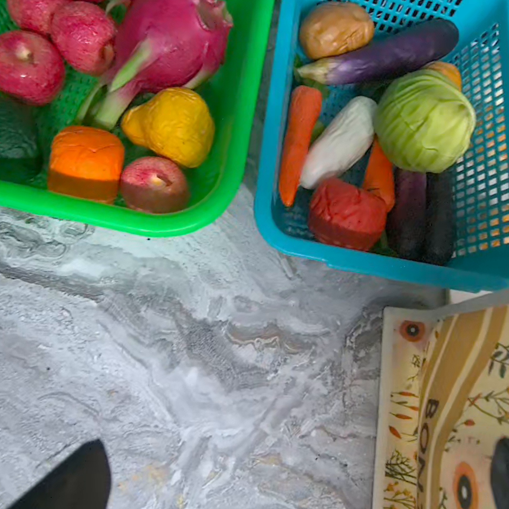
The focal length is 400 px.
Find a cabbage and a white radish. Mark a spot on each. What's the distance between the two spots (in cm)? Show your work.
Cabbage: at (423, 118), depth ≈ 36.9 cm
White radish: at (338, 144), depth ≈ 40.2 cm
Gap across the image ≈ 7.8 cm
Depth gap = 40.2 - 36.9 = 3.3 cm
Total distance = sqrt(gap across the image^2 + depth gap^2) = sqrt(7.8^2 + 3.3^2) = 8.5 cm
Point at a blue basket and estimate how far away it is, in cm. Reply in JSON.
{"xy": [503, 91], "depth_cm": 42.6}
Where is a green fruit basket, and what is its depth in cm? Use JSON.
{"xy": [248, 61], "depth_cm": 34.6}
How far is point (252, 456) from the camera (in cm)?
35.2
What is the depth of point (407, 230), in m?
0.412
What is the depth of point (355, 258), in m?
0.320
